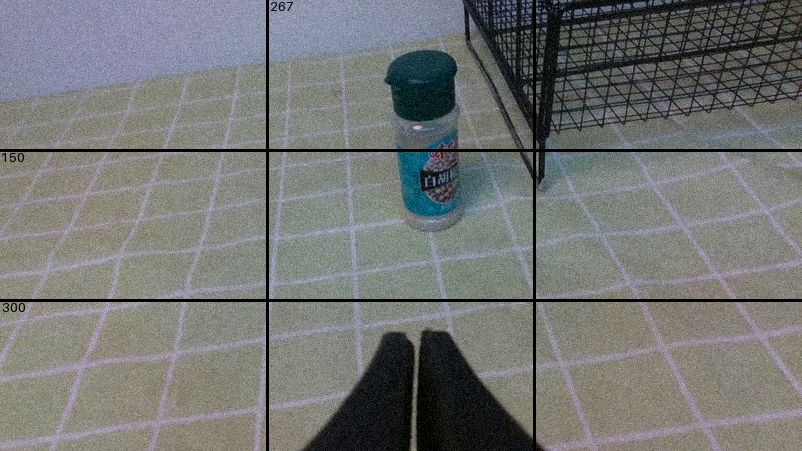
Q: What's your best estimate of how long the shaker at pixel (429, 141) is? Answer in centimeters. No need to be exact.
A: 11 centimetres
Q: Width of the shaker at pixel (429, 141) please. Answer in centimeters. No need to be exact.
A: 3 centimetres
